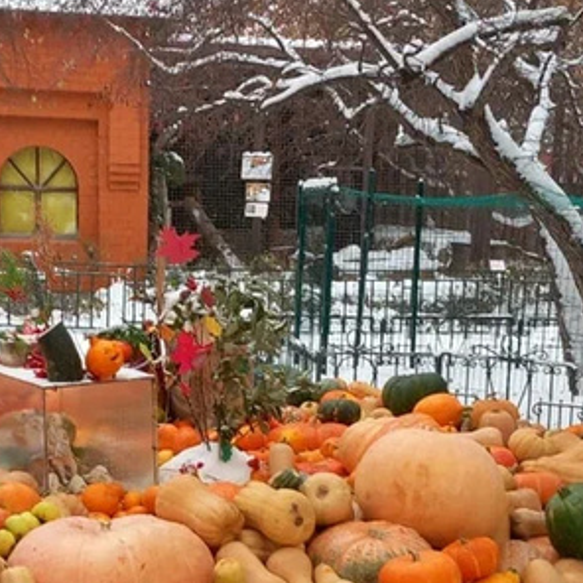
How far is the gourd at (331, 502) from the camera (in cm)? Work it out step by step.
Endpoints: (328, 472), (328, 526)
Actual size ≈ 18.8 cm
Size in the image = 526 − 472 = 54 px
Focal length ≈ 1200 px
Distance = focal length × actual size ÷ size in the image = 1200 × 18.8 ÷ 54 = 417.8 cm
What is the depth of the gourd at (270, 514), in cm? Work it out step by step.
Endpoints: (238, 509), (314, 509)
Actual size ≈ 25.3 cm
Size in the image = 314 − 238 = 76 px
Distance = focal length × actual size ÷ size in the image = 1200 × 25.3 ÷ 76 = 399.5 cm
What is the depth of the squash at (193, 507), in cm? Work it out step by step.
Endpoints: (157, 486), (239, 533)
Actual size ≈ 31.3 cm
Size in the image = √((239 − 157)² + (533 − 486)²) = 95 px
Distance = focal length × actual size ÷ size in the image = 1200 × 31.3 ÷ 95 = 395.4 cm
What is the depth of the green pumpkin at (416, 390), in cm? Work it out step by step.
Endpoints: (382, 405), (440, 375)
Actual size ≈ 34.0 cm
Size in the image = √((440 − 382)² + (405 − 375)²) = 65 px
Distance = focal length × actual size ÷ size in the image = 1200 × 34.0 ÷ 65 = 627.7 cm
